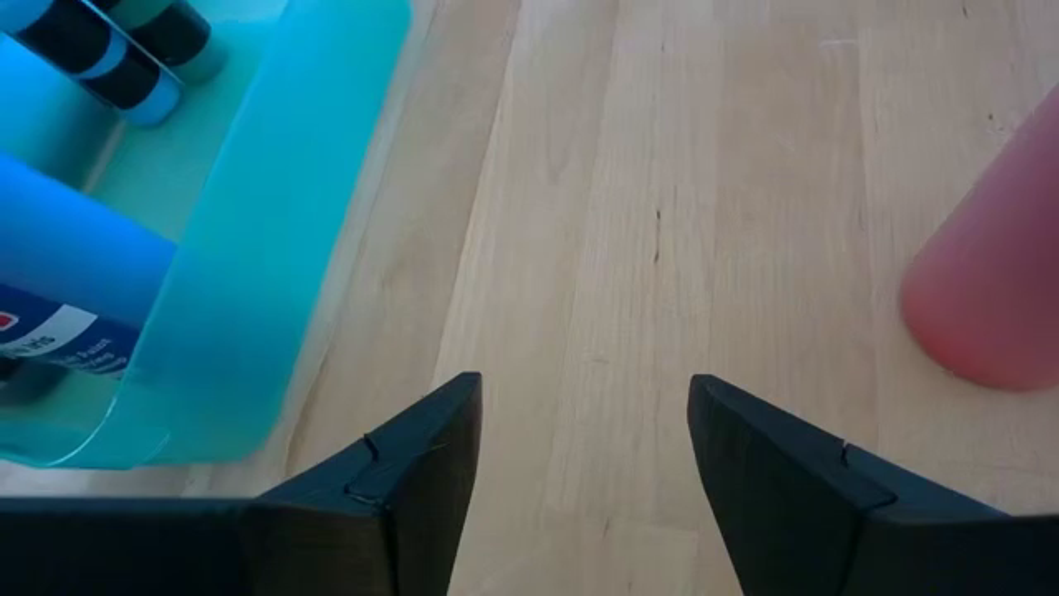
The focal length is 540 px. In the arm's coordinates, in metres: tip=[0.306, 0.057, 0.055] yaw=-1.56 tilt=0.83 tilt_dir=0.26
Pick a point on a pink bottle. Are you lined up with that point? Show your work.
Pink bottle: at (980, 290)
Going straight down, the gripper lands at: (620, 452)
Gap right in the picture ≈ 0.090 m
Gap up in the picture ≈ 0.027 m
Picture right, in the arm's axes = (cos(yaw), sin(yaw)) = (cos(-1.56), sin(-1.56)) = (0.011, -1.000)
Picture up, in the arm's axes = (-sin(yaw), cos(yaw)) = (1.000, 0.011)
Move = gap right × picture right + gap up × picture up = 0.090 × (0.011, -1.000) + 0.027 × (1.000, 0.011) = (0.028, -0.090) m
Goal = tip + move = (0.306, 0.057) + (0.028, -0.090) = (0.334, -0.033) m
Distance to move = √(0.028² + (-0.090)²) = 0.094 m
Lined up (within 0.02 m)? 0.094 ≥ 0.02, so no
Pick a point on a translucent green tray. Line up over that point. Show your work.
Translucent green tray: at (234, 179)
Going straight down, the gripper lands at: (620, 452)
Gap right in the picture ≈ -0.108 m
Gap up in the picture ≈ 0.078 m
Picture right, in the arm's axes = (cos(yaw), sin(yaw)) = (cos(-1.56), sin(-1.56)) = (0.011, -1.000)
Picture up, in the arm's axes = (-sin(yaw), cos(yaw)) = (1.000, 0.011)
Move = gap right × picture right + gap up × picture up = -0.108 × (0.011, -1.000) + 0.078 × (1.000, 0.011) = (0.077, 0.109) m
Goal = tip + move = (0.306, 0.057) + (0.077, 0.109) = (0.383, 0.166) m
Distance to move = √(0.077² + 0.109²) = 0.133 m
Lined up before moving (within 0.02 m)? 0.133 ≥ 0.02, so no
